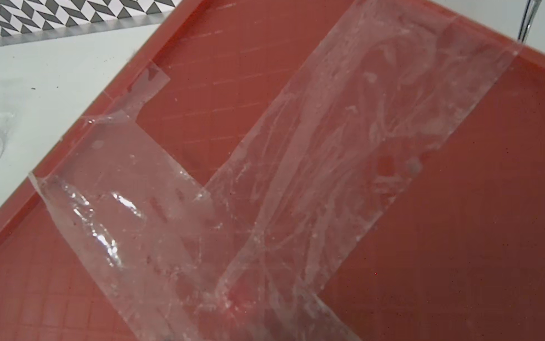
what is distance of pixel (193,210) to the camera
Report lengths in mm. Digits only.
115
how far away is pixel (193,210) from pixel (255,169)
Report lengths in mm. Digits only.
23
How far apart are pixel (503,210) and pixel (227,238) in real space, point to point (mm)? Digits only.
69
I'd like the distance from the camera to pixel (412,12). Report lengths in mm. Digits only.
122
